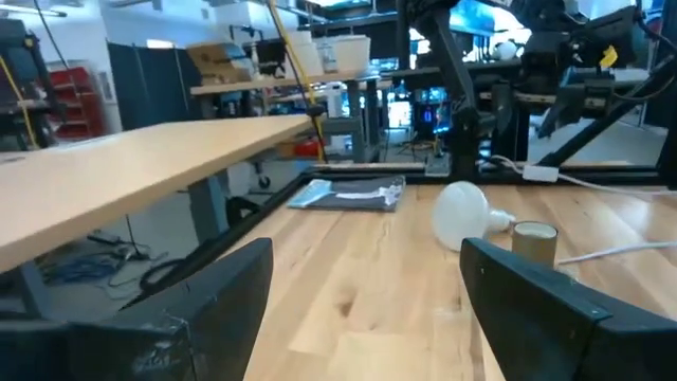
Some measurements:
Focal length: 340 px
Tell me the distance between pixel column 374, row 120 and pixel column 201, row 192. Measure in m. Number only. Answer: 1.504
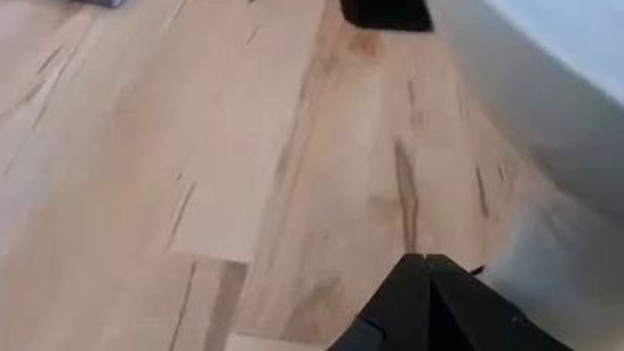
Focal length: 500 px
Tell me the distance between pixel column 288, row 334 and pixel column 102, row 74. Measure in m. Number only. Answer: 0.178
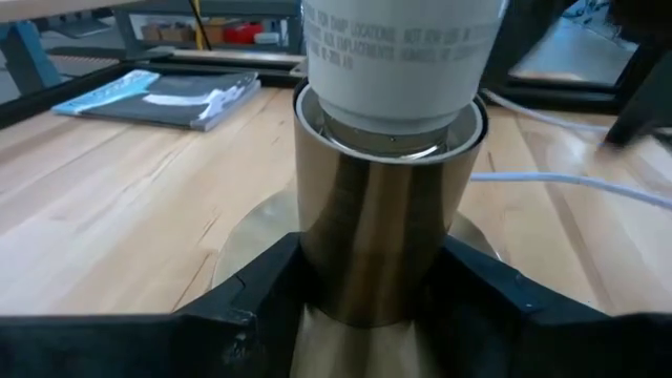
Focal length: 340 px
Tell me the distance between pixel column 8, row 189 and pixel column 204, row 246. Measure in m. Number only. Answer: 0.200
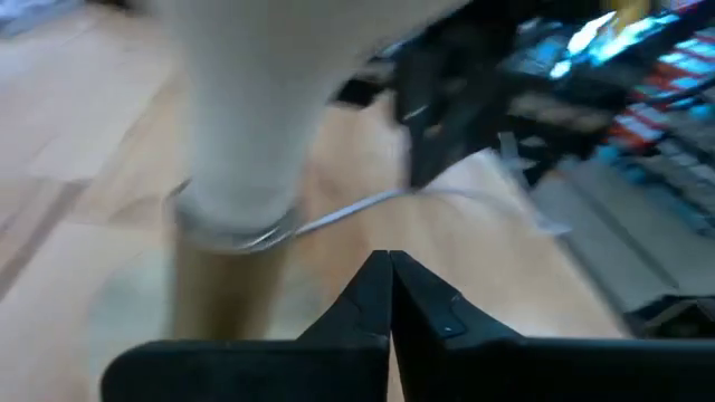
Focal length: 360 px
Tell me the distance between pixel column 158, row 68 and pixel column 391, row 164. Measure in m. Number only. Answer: 0.227
